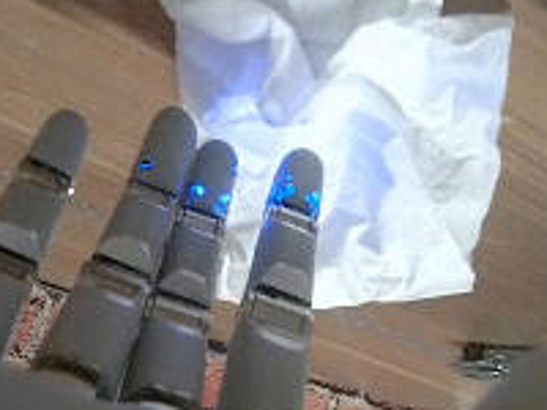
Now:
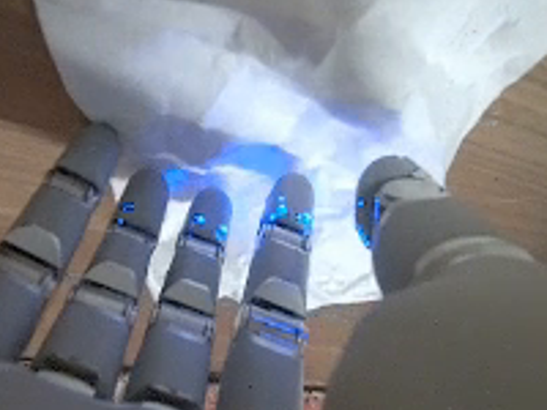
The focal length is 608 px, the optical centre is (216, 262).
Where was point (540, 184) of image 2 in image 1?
[514, 231]
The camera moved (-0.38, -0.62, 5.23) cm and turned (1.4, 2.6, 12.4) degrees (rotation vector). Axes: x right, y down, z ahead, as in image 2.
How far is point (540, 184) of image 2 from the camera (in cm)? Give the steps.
In image 1: (514, 231)
Lens distortion: small, but non-square pixels can throw off triangulation
Depth ≈ 22.0 cm
